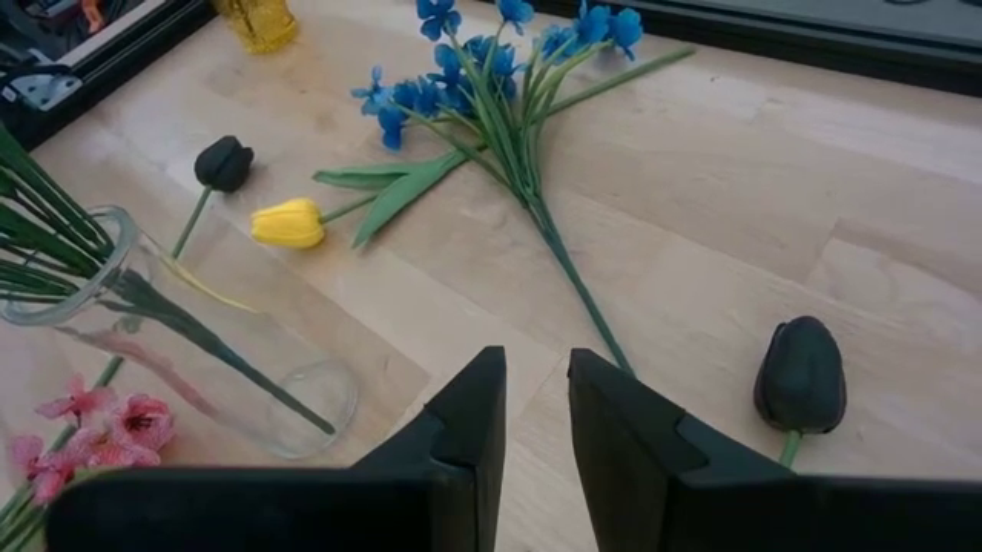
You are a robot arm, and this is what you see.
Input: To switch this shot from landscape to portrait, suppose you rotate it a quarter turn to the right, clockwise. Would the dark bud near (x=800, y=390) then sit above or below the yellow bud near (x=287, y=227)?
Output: below
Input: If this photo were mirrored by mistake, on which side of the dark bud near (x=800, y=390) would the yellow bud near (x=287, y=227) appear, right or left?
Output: right
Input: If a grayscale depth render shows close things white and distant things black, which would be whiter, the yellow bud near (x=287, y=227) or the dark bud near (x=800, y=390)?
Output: the dark bud
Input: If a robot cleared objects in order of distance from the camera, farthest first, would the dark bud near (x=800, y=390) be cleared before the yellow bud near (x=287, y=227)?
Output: no
